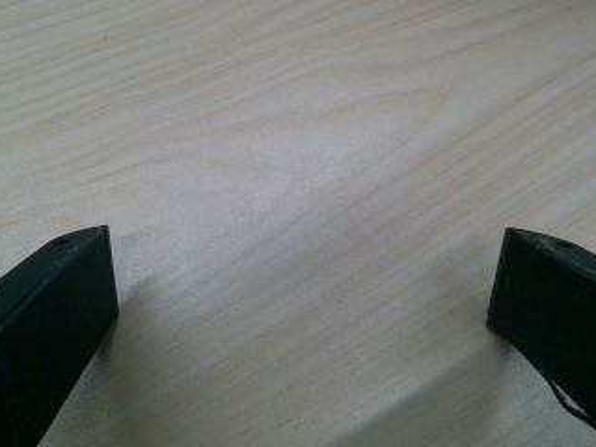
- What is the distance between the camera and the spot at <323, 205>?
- It's roughly 0.115 m from the lens.
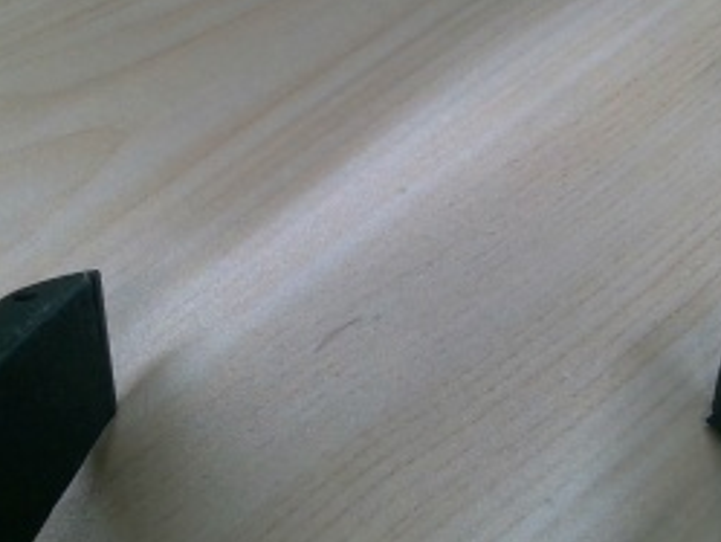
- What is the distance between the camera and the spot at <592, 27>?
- It's roughly 0.132 m from the lens.
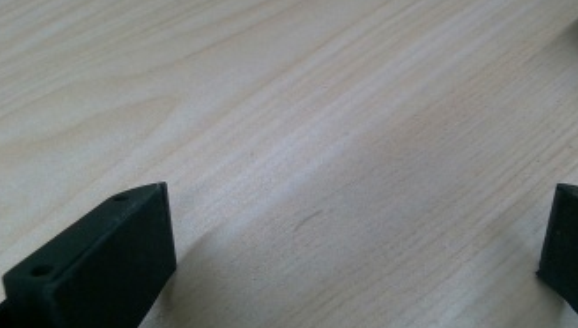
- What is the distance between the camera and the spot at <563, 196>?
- It's roughly 0.074 m from the lens.
